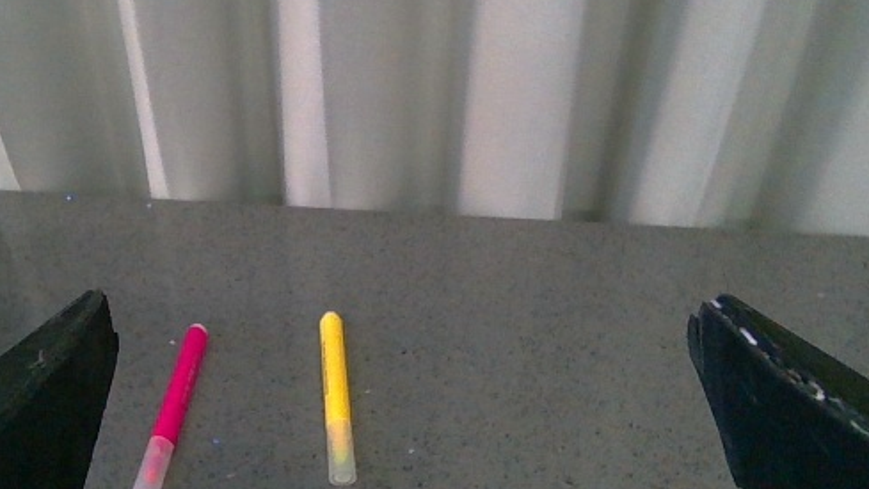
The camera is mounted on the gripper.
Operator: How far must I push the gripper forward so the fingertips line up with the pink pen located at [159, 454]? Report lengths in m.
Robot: 0.19 m.
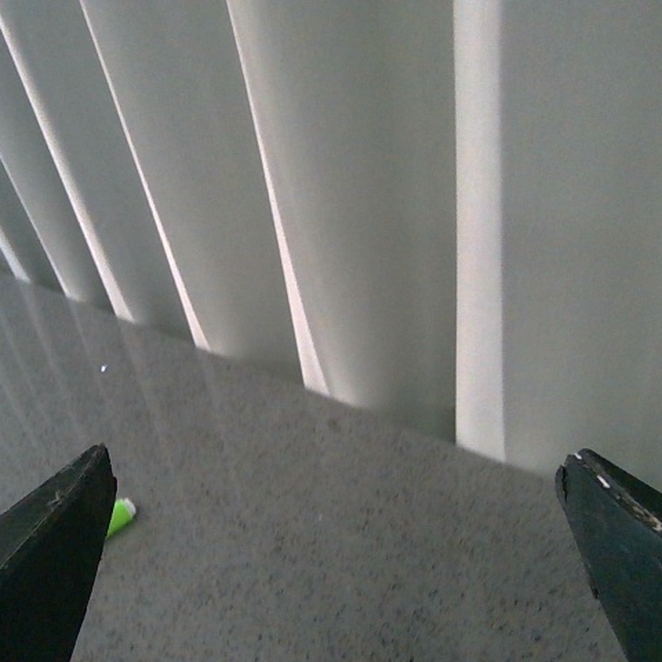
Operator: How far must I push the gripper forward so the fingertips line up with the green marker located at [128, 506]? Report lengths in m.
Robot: 0.19 m.
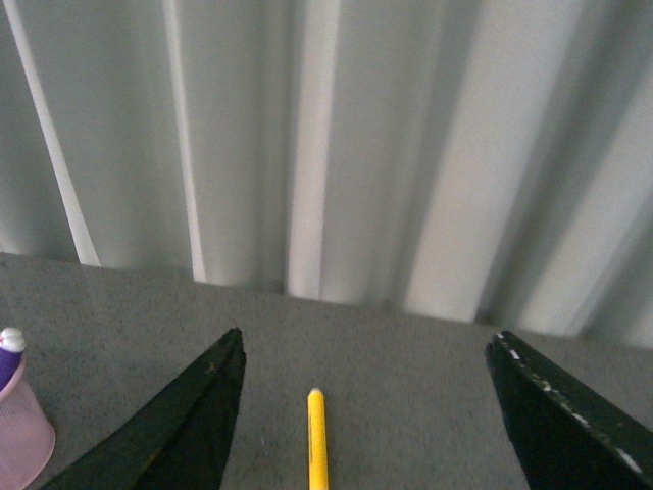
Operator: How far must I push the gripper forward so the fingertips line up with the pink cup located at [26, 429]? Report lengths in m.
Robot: 0.11 m.
